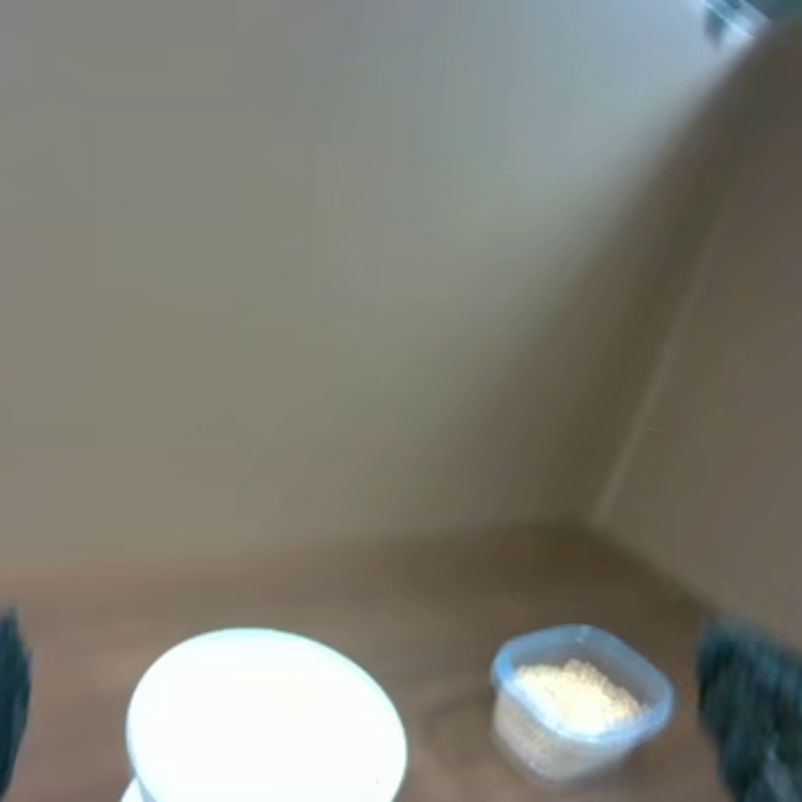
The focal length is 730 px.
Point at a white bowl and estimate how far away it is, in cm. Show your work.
Position in the image: (261, 720)
Opposite edges: (128, 715), (395, 715)
Size in the image = 395 - 128 = 267 px
Actual size ≈ 16.8 cm
Distance from the camera = focal length × actual size / size in the image = 730 × 16.8 / 267 = 45.9 cm
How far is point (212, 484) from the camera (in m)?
0.76
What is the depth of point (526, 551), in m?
1.00
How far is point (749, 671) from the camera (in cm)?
8.8
